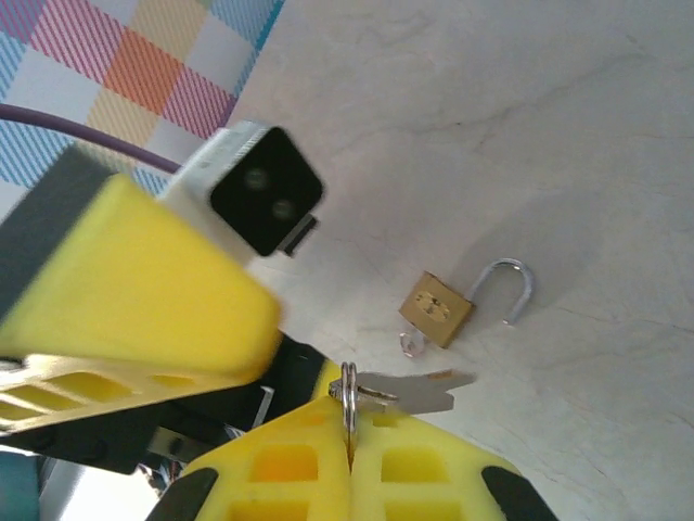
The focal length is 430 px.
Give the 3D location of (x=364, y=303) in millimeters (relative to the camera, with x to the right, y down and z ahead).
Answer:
(20, 37, 381)

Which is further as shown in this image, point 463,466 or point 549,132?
point 549,132

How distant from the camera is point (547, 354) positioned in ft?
0.890

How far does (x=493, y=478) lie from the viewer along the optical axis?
0.061 metres

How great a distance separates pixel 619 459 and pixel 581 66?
26.3cm

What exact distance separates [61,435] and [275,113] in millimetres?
518

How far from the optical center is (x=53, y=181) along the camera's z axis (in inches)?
3.28

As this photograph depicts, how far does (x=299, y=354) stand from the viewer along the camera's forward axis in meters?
0.187

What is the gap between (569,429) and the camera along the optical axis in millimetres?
252

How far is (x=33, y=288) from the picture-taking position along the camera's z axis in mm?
63

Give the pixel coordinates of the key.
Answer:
(418, 392)

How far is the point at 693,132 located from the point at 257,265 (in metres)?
0.409

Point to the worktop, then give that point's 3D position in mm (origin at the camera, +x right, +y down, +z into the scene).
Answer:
(564, 121), at (160, -102, 305)

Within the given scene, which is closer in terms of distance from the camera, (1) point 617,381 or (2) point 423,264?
(1) point 617,381

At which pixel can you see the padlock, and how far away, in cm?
[439, 307], 31.2 cm

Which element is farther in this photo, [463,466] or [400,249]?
[400,249]

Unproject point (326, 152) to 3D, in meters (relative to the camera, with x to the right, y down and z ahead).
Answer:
(-0.017, -0.122, 0.476)

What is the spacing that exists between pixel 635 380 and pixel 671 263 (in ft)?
0.229

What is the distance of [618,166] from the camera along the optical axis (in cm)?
27.2

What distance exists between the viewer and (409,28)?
1.447ft
